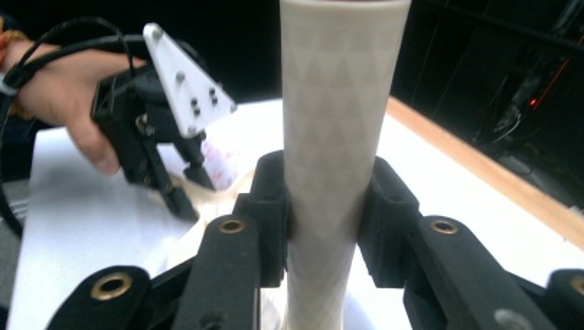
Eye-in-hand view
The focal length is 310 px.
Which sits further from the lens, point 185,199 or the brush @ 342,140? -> point 185,199
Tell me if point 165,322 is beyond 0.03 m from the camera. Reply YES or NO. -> YES
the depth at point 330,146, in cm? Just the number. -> 7
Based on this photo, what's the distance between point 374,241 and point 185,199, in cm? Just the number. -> 23
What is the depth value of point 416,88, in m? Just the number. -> 1.40
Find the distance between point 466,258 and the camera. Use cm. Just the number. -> 6
